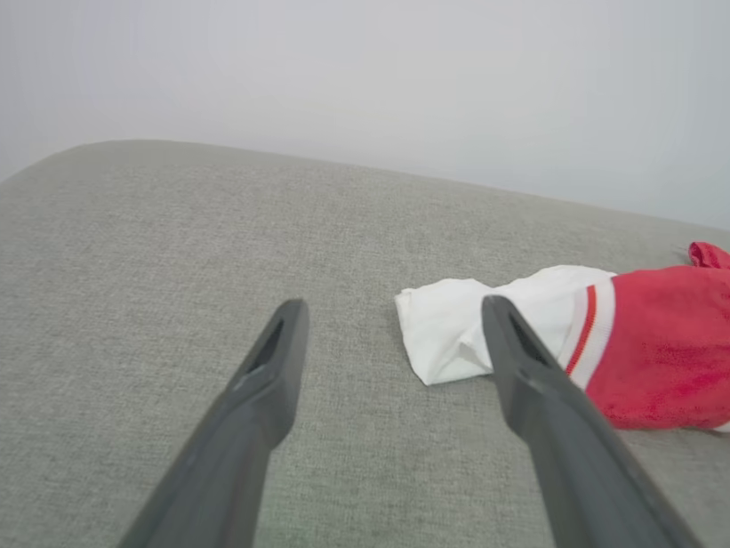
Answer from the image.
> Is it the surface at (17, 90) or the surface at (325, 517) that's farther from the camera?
surface at (17, 90)
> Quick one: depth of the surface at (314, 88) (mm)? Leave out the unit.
497
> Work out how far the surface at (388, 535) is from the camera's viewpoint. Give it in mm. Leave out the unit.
167
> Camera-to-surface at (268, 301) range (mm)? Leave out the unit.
247
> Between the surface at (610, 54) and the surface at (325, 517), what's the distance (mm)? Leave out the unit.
497
